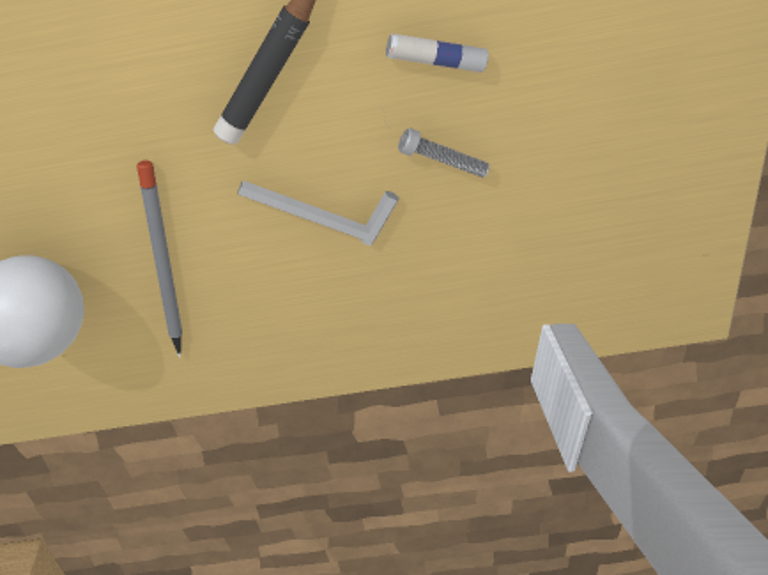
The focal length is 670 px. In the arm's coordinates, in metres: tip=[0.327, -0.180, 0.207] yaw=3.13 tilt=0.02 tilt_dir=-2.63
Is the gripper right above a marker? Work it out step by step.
Marker: at (269, 61)
Where the gripper would land: (270, 47)
Gap right in the picture ≈ -0.001 m
Gap up in the picture ≈ -0.006 m
Picture right, in the arm's axes = (cos(yaw), sin(yaw)) = (cos(3.13), sin(3.13)) = (-1.000, 0.012)
Picture up, in the arm's axes = (-sin(yaw), cos(yaw)) = (-0.012, -1.000)
Move = gap right * picture right + gap up * picture up = -0.001 * (-1.000, 0.012) + (-0.006) * (-0.012, -1.000) = (0.001, 0.006) m
Target = tip + move = (0.327, -0.180) + (0.001, 0.006) = (0.328, -0.174) m
Distance to move = sqrt(0.001^2 + 0.006^2) = 0.006 m
Lined up (within 0.02 m)? 0.006 < 0.02, so yes
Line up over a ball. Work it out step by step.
Ball: at (23, 312)
Where the gripper would land: (270, 47)
Gap right in the picture ≈ -0.121 m
Gap up in the picture ≈ -0.110 m
Picture right, in the arm's axes = (cos(yaw), sin(yaw)) = (cos(3.13), sin(3.13)) = (-1.000, 0.012)
Picture up, in the arm's axes = (-sin(yaw), cos(yaw)) = (-0.012, -1.000)
Move = gap right * picture right + gap up * picture up = -0.121 * (-1.000, 0.012) + (-0.110) * (-0.012, -1.000) = (0.122, 0.109) m
Target = tip + move = (0.327, -0.180) + (0.122, 0.109) = (0.449, -0.071) m
Distance to move = sqrt(0.122^2 + 0.109^2) = 0.164 m
Lined up before the move (within 0.02 m)? 0.164 >= 0.02, so no
